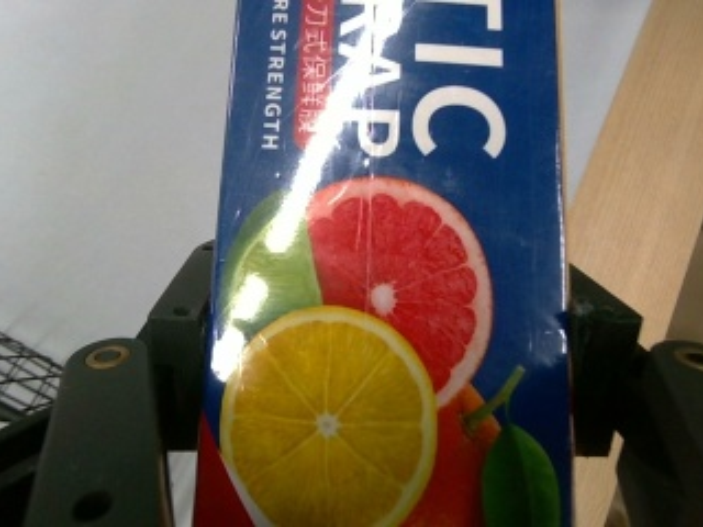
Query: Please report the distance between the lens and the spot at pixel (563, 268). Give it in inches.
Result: 3.1 inches
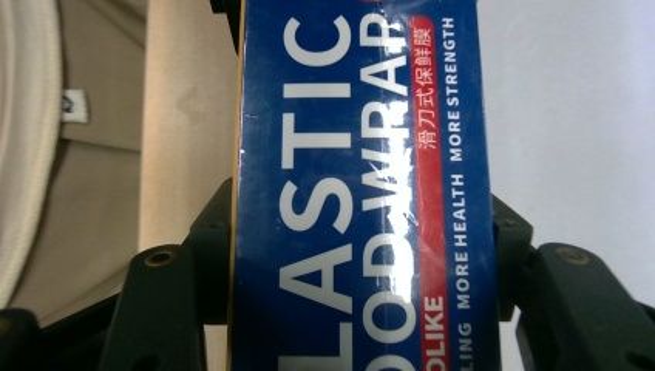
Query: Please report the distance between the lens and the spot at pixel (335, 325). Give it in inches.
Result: 2.6 inches
